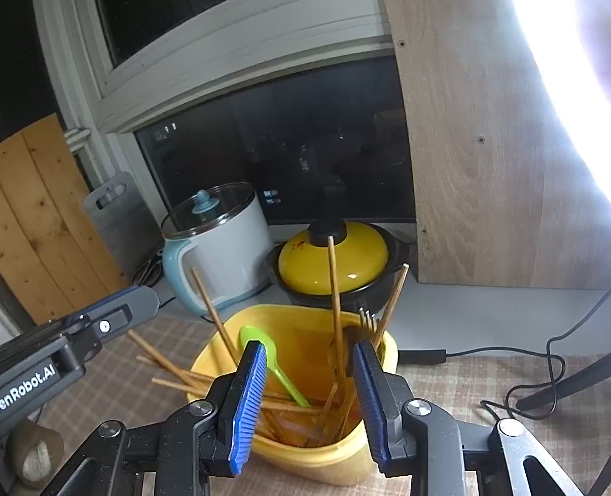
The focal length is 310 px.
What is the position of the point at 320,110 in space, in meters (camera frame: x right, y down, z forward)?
(0.024, -0.221, 0.469)

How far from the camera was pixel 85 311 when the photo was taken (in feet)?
0.420

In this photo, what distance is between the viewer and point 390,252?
0.387 m

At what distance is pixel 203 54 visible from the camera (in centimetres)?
40.3

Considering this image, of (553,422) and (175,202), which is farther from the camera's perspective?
(175,202)

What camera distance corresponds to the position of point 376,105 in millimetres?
431

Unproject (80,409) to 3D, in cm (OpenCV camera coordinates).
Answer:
(-37.2, 25.5, 36.1)

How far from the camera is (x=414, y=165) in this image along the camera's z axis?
14.09 inches

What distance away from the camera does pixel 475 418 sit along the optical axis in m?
0.244

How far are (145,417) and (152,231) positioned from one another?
19.37 inches

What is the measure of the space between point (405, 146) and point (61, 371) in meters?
0.490

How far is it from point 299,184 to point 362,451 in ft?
1.545

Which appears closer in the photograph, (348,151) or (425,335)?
(425,335)

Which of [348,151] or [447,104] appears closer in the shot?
[447,104]

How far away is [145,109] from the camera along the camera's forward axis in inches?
19.68

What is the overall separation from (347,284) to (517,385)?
228 millimetres

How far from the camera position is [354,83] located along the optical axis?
422mm

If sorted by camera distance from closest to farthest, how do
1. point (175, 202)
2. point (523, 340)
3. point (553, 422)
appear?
point (553, 422) → point (523, 340) → point (175, 202)

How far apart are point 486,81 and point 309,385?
1.231ft

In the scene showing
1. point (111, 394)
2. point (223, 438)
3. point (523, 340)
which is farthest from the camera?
point (111, 394)

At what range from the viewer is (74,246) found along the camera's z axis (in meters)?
0.522

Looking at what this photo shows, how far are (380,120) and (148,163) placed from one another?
53.8cm

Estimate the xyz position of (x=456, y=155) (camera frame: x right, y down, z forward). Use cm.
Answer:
(17.7, -11.2, 32.9)
